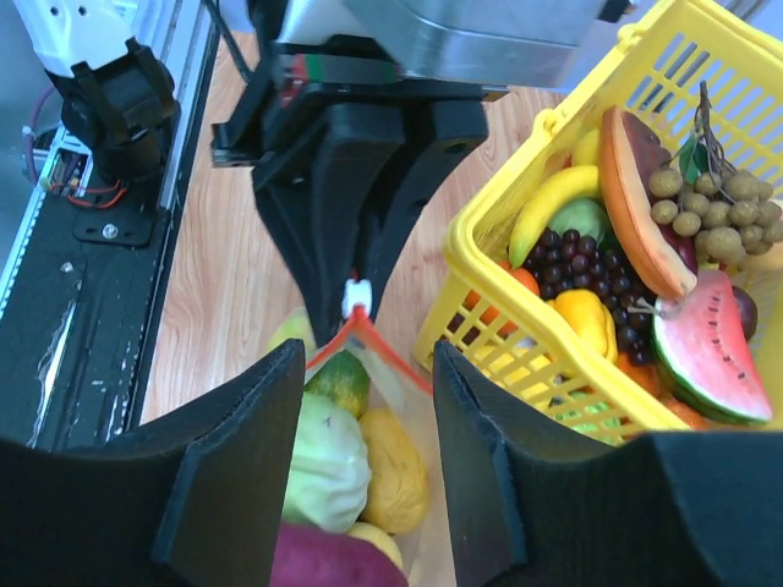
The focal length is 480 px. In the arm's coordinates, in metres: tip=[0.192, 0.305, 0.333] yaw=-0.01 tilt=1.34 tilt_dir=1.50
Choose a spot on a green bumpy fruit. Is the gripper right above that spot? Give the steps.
Green bumpy fruit: at (344, 382)
Where the gripper would land: (309, 436)
Gap right in the image ≈ 0.024 m
Gap up in the image ≈ 0.042 m
Image right, in the arm's axes = (cos(yaw), sin(yaw)) = (cos(-0.01), sin(-0.01)) = (1.000, -0.010)
Image up, in the arm's axes = (-sin(yaw), cos(yaw)) = (0.010, 1.000)
Move = gap right × image right + gap up × image up = 0.024 × (1.000, -0.010) + 0.042 × (0.010, 1.000) = (0.024, 0.042) m
New position = tip + move = (0.192, 0.305) + (0.024, 0.042) = (0.216, 0.347) m
Distance to move = √(0.024² + 0.042²) = 0.048 m
Lined up (within 0.02 m)? 0.048 ≥ 0.02, so no
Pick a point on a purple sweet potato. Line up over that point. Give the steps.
Purple sweet potato: at (313, 557)
Where the gripper would land: (309, 436)
Gap right in the image ≈ 0.005 m
Gap up in the image ≈ -0.063 m
Image right, in the arm's axes = (cos(yaw), sin(yaw)) = (cos(-0.01), sin(-0.01)) = (1.000, -0.010)
Image up, in the arm's axes = (-sin(yaw), cos(yaw)) = (0.010, 1.000)
Move = gap right × image right + gap up × image up = 0.005 × (1.000, -0.010) + (-0.063) × (0.010, 1.000) = (0.004, -0.063) m
New position = tip + move = (0.192, 0.305) + (0.004, -0.063) = (0.196, 0.242) m
Distance to move = √(0.004² + (-0.063)²) = 0.063 m
Already lined up (within 0.02 m)? 0.063 ≥ 0.02, so no
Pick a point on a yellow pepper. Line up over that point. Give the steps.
Yellow pepper: at (580, 306)
Where the gripper would land: (309, 436)
Gap right in the image ≈ 0.258 m
Gap up in the image ≈ 0.145 m
Image right, in the arm's axes = (cos(yaw), sin(yaw)) = (cos(-0.01), sin(-0.01)) = (1.000, -0.010)
Image up, in the arm's axes = (-sin(yaw), cos(yaw)) = (0.010, 1.000)
Move = gap right × image right + gap up × image up = 0.258 × (1.000, -0.010) + 0.145 × (0.010, 1.000) = (0.259, 0.142) m
New position = tip + move = (0.192, 0.305) + (0.259, 0.142) = (0.451, 0.447) m
Distance to move = √(0.259² + 0.142²) = 0.295 m
Already lined up (within 0.02 m)? 0.295 ≥ 0.02, so no
